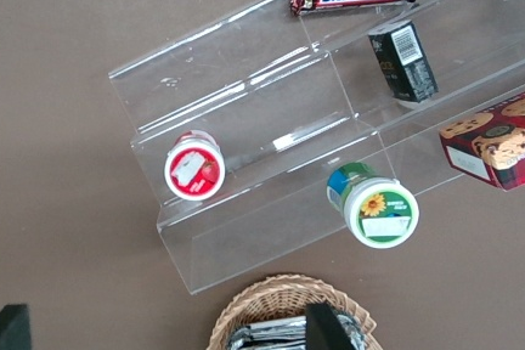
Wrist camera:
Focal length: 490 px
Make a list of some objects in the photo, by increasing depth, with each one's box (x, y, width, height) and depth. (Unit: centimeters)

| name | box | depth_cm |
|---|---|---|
| white tub green lid | [344, 177, 75, 72] | 35.5 |
| white tub red lid | [164, 130, 62, 71] | 40.6 |
| small black box | [368, 21, 69, 81] | 42.8 |

